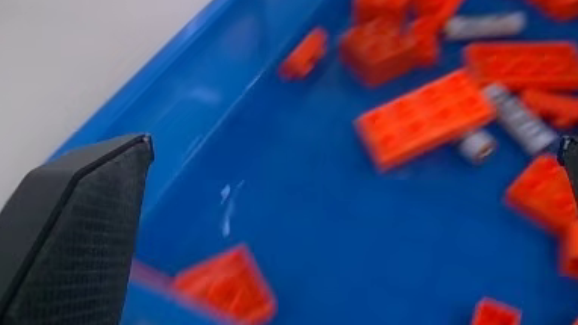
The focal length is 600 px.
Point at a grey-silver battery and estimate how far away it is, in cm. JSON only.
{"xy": [516, 118], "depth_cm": 29.7}
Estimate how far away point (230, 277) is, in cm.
23.1
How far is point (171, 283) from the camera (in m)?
0.245
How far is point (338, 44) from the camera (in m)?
0.353
